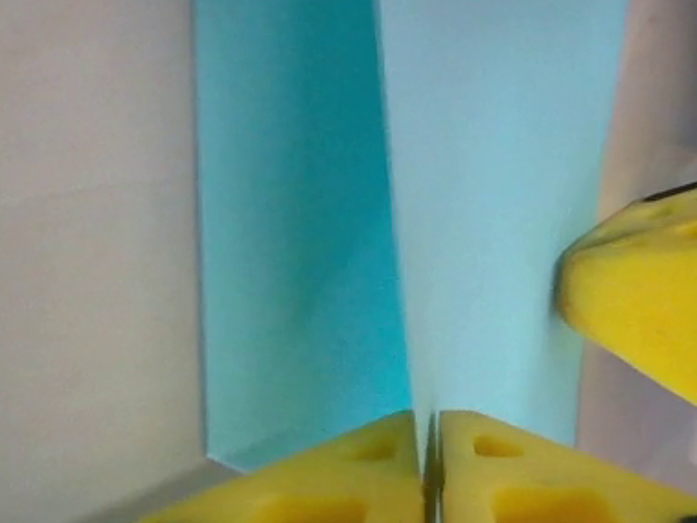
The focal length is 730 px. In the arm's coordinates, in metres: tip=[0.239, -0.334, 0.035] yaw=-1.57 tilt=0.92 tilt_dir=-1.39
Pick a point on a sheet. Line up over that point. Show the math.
Sheet: pixel (495, 13)
Where the gripper would land: (348, 405)
Error right in the picture ≈ 0.034 m
Error up in the picture ≈ 0.052 m
Picture right, in the arm's axes = (cos(yaw), sin(yaw)) = (cos(-1.57), sin(-1.57)) = (0.001, -1.000)
Picture up, in the arm's axes = (-sin(yaw), cos(yaw)) = (1.000, 0.001)
Move = error right * picture right + error up * picture up = 0.034 * (0.001, -1.000) + 0.052 * (1.000, 0.001) = (0.052, -0.034) m
Goal = tip + move = (0.239, -0.334) + (0.052, -0.034) = (0.291, -0.368) m
Distance to move = sqrt(0.052^2 + (-0.034)^2) = 0.062 m
Lined up before the move (within 0.02 m)? 0.062 >= 0.02, so no
